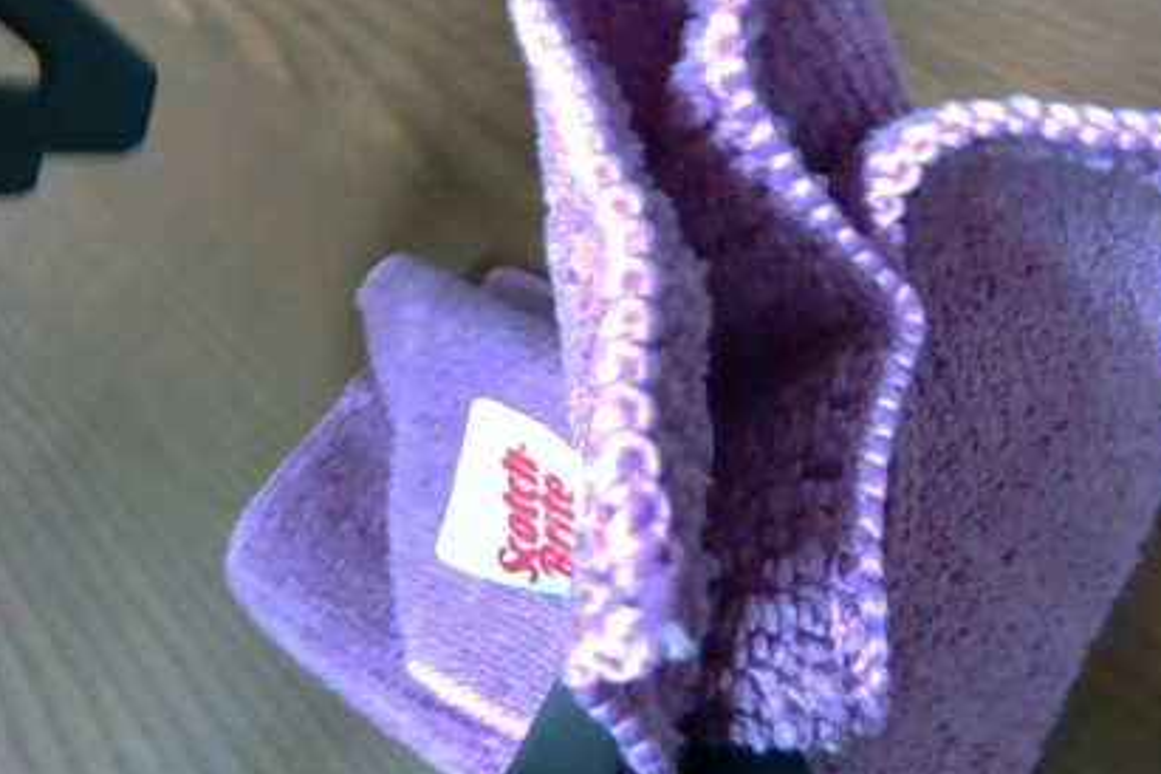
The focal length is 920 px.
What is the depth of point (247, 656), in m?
0.217
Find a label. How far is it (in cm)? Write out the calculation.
Pixel: (521, 473)
Edges: (499, 580), (539, 421)
Size in the image = √((539 − 499)² + (580 − 421)²) = 164 px
True size ≈ 3.0 cm
Depth = focal length × true size ÷ size in the image = 920 × 3.0 ÷ 164 = 16.8 cm
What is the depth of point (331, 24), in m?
0.310
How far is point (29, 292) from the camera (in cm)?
28.9
